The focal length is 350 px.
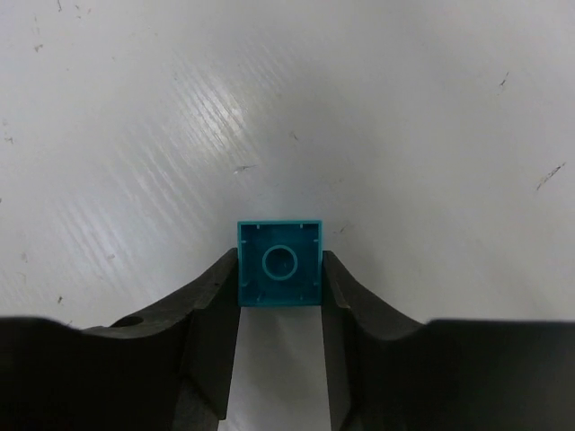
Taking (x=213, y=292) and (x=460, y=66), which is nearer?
(x=213, y=292)

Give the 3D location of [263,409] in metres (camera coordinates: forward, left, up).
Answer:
(0.148, 0.013, -0.083)

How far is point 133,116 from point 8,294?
0.310ft

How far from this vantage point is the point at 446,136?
6.03 inches

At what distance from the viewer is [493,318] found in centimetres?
14.9

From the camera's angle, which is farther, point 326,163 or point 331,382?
point 326,163

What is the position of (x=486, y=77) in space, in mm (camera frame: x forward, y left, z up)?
(154, -84, 60)

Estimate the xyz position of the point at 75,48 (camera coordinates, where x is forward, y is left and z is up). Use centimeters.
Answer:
(15.6, 9.9, 7.4)

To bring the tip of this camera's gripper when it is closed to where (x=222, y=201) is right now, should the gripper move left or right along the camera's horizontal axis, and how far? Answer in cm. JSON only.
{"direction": "left", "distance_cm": 2.6}

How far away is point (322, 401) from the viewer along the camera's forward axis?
148mm

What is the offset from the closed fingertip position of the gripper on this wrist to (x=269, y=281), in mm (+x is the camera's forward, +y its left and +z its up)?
(-15, 4, -7)

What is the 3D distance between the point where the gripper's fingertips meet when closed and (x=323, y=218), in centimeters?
2.5

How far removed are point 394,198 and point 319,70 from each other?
65 mm

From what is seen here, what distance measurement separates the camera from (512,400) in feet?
0.098

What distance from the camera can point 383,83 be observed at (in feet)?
0.507

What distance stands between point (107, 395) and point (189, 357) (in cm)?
2.5

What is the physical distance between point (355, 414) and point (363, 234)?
88 mm

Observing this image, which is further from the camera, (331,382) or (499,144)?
(499,144)

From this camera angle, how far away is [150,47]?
15.6 cm

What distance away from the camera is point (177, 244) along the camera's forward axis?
15.2 centimetres

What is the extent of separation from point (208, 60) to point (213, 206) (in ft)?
0.214

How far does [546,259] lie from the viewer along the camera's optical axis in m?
0.150

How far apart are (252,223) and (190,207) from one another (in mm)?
35

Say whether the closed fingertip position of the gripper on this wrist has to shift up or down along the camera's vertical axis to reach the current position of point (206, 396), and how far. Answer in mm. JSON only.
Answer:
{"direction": "down", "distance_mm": 26}

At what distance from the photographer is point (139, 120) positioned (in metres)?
0.154
